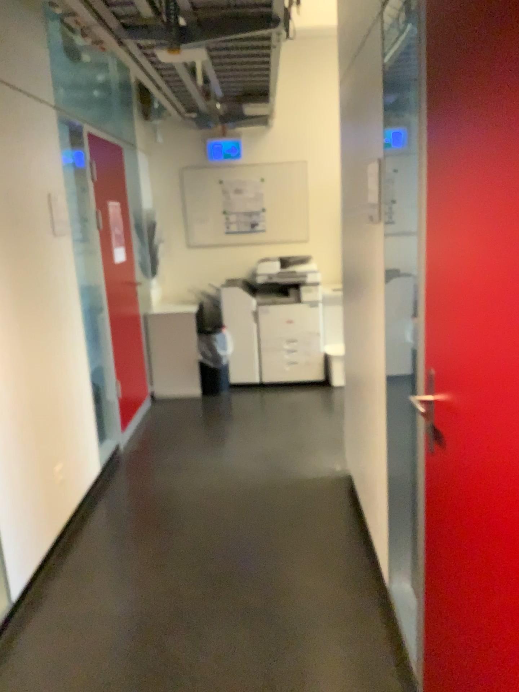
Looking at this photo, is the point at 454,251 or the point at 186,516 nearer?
the point at 454,251

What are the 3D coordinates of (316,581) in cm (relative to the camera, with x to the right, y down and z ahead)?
(25, 103, 247)

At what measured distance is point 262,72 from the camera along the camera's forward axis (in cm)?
319

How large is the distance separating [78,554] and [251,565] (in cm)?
84

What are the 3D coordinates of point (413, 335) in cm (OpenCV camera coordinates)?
(48, -1, 182)

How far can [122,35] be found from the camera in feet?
8.30

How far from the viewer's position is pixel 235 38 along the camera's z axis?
2.59 m

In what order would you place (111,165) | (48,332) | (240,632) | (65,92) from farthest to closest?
(111,165)
(65,92)
(48,332)
(240,632)

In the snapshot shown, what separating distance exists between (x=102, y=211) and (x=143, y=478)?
69.8 inches

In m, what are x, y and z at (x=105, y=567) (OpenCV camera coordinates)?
(-0.69, 1.04, 2.64)

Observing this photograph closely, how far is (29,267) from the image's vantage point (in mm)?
2609

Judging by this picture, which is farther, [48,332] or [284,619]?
[48,332]

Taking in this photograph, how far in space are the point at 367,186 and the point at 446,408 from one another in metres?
1.31

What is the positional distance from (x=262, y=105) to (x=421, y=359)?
310 centimetres

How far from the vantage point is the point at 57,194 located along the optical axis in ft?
9.82

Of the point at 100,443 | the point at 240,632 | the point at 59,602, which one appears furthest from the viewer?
the point at 100,443

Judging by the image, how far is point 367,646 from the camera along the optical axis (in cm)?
209

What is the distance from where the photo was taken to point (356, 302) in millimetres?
2717

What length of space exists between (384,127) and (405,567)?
1.60 m

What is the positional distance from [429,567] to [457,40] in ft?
4.00

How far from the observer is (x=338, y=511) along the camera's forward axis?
305 centimetres

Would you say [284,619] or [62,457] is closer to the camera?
[284,619]

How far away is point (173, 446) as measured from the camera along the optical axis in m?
4.03
